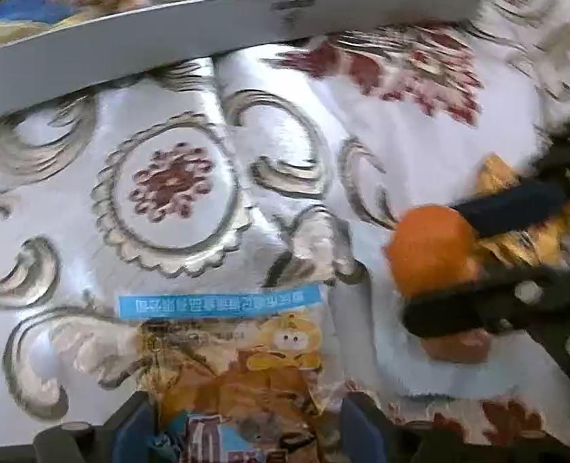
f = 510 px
**Question:** What's the camera's distance to point (285, 407)? Answer in millimeters.
**Answer:** 144 mm.

**Question:** Based on this photo, what's the distance between point (481, 439) and point (567, 46)? Answer in millimeters.
**Answer:** 314 mm.

**Question:** So how far away from us is point (10, 318) in this picture? Answer in millimeters.
**Answer:** 155 mm.

**Question:** If I'm looking through this camera, how far away is point (481, 439)? Answer in millimeters.
**Answer:** 158 mm.

**Question:** Report the depth value at point (539, 371). Answer in millimeters.
**Answer:** 180 mm.

